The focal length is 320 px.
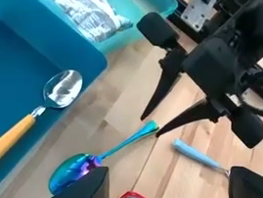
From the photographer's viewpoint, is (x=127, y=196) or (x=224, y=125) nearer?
(x=127, y=196)

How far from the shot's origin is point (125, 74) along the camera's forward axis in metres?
0.534

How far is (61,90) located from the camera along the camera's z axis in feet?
1.400

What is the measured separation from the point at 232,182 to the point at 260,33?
0.206 m

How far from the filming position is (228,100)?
334mm

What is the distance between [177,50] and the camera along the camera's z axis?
35.5 cm

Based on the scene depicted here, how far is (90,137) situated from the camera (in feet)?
1.422

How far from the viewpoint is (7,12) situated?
1.500ft

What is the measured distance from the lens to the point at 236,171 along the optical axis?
10.0cm

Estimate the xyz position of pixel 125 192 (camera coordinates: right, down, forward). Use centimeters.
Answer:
(-0.7, 12.4, 41.3)

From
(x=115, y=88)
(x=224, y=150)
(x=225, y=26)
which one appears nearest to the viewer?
(x=225, y=26)

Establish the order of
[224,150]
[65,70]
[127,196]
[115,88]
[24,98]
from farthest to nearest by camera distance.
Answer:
[224,150] → [115,88] → [65,70] → [24,98] → [127,196]

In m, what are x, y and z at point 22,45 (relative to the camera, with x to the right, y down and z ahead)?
(-0.154, -0.075, 0.463)

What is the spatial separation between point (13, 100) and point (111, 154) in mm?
146

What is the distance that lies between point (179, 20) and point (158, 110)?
0.247 m

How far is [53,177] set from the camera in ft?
1.227

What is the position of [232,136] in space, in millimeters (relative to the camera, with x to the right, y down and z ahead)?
(189, 71, 583)

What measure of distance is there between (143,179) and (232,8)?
1.262 feet

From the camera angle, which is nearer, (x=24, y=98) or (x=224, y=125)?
(x=24, y=98)

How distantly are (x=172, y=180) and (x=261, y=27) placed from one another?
0.266 metres

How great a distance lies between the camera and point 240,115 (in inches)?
13.22

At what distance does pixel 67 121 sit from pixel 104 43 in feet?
0.413

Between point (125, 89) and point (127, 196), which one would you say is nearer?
point (127, 196)
